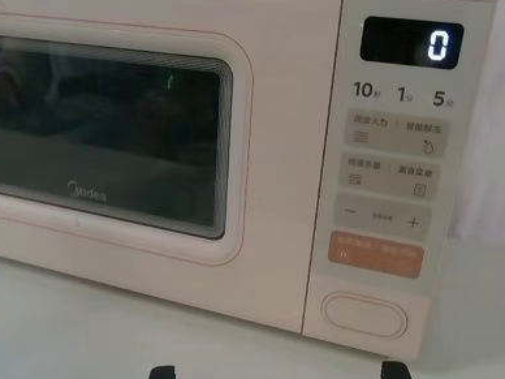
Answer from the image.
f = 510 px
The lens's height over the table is 228 millimeters.
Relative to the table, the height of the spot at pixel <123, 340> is 0 millimeters.
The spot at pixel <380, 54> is 211 millimeters above the table.
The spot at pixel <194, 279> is 38 millimeters above the table.
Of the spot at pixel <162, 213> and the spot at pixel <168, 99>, the spot at pixel <162, 213> is lower.
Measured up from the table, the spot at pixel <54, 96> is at 160 millimeters.
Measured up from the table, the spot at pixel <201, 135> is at 147 millimeters.
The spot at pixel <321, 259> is 77 millimeters above the table.
